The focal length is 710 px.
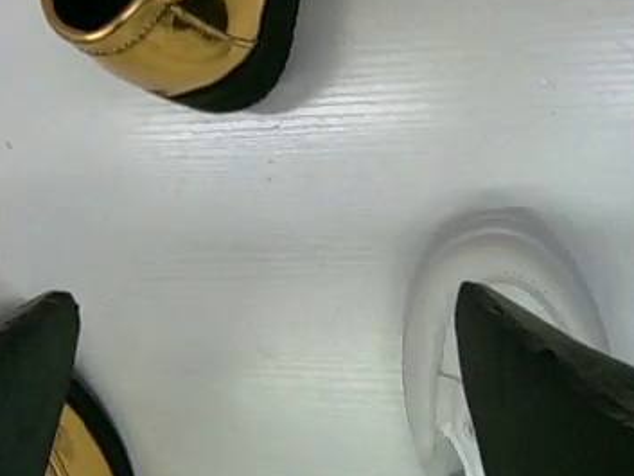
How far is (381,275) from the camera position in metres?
0.341

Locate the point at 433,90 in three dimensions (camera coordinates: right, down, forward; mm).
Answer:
(53, -67, 321)

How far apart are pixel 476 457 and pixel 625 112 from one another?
0.156 m

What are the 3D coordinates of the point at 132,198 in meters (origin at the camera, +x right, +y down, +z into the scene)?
(-0.098, -0.021, 0.371)

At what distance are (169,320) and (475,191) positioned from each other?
172 mm

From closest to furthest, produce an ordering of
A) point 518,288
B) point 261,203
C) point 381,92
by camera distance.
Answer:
point 518,288, point 381,92, point 261,203

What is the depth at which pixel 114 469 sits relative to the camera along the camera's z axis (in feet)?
1.249

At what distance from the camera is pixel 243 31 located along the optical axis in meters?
0.266

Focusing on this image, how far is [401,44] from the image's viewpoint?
12.66 inches

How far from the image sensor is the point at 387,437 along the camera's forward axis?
1.162 feet

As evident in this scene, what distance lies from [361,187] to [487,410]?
0.702 ft

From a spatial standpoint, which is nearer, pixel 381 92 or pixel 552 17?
pixel 552 17

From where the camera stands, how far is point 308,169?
343 millimetres

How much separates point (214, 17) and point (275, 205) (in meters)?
0.119

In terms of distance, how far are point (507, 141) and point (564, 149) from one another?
24mm

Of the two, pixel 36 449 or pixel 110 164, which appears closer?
pixel 36 449

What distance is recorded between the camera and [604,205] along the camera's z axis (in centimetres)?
31.0

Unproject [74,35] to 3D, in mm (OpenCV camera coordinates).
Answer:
(-78, -65, 222)

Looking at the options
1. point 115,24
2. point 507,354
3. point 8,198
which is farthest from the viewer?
point 8,198

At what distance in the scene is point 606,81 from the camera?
30.2 cm

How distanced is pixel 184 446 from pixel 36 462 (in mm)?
272

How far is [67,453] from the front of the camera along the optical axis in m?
0.364

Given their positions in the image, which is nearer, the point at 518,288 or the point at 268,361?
the point at 518,288
